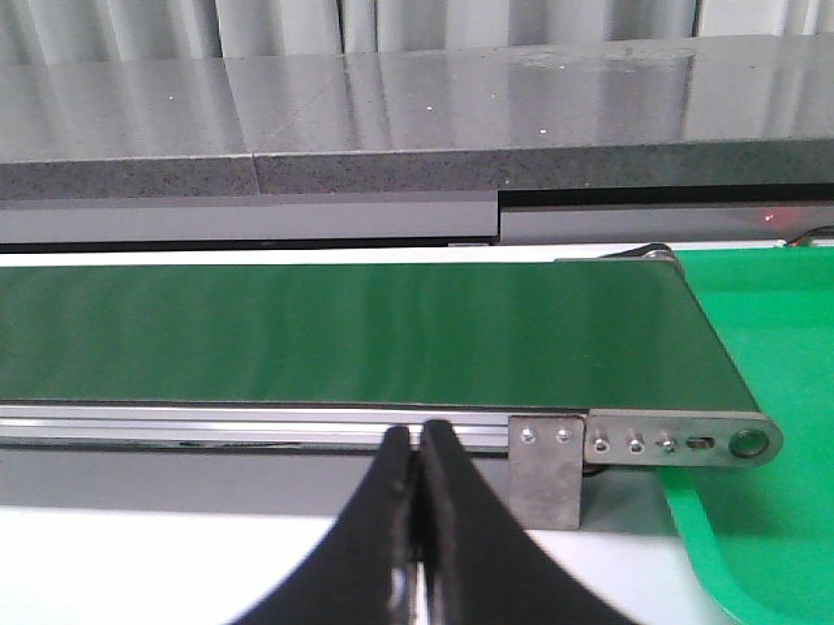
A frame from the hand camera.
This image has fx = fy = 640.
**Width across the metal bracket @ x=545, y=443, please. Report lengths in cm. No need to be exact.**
3 cm

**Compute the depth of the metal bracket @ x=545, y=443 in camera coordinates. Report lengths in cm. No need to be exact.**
29 cm

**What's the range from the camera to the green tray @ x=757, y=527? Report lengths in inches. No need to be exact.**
12 in

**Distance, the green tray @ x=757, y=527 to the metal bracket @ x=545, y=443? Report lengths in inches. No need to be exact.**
4 in

